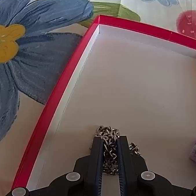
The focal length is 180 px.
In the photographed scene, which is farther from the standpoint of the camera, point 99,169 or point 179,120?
point 179,120

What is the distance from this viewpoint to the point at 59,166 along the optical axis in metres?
0.130

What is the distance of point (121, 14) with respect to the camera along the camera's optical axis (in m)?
0.257

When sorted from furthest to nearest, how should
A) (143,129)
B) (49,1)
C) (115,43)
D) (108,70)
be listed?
(49,1)
(115,43)
(108,70)
(143,129)

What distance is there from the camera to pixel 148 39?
0.219 m

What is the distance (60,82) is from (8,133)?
0.213 feet

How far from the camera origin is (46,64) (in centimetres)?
18.4

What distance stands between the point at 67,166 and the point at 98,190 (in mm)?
60

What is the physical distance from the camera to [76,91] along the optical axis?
17.2 centimetres

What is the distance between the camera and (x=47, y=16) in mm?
226

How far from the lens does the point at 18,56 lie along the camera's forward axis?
7.41 inches

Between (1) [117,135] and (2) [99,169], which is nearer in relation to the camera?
(2) [99,169]

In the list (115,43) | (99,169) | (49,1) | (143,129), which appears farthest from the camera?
(49,1)

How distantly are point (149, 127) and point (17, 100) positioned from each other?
0.127 m

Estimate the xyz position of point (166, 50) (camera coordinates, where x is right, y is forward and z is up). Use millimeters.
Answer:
(90, 217, 63)

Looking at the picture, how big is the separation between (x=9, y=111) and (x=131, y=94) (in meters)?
0.120

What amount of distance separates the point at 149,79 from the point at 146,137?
0.070 metres

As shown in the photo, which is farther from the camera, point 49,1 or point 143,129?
point 49,1

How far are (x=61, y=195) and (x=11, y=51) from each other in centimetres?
18.1

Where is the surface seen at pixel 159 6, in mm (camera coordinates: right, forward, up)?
(111, 284, 169)

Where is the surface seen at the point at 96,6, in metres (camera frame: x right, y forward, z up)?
(-0.004, 0.252, 0.143)

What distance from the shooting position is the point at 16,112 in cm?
15.2

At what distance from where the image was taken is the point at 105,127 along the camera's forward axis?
0.491ft
